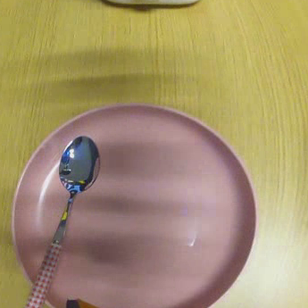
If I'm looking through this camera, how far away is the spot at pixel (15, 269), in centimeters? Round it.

25

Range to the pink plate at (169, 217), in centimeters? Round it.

25

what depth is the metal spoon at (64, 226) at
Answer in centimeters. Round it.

24

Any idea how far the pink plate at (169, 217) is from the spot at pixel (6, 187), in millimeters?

171

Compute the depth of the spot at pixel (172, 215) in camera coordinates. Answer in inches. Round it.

10

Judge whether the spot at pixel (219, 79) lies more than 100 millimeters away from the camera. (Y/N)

Y

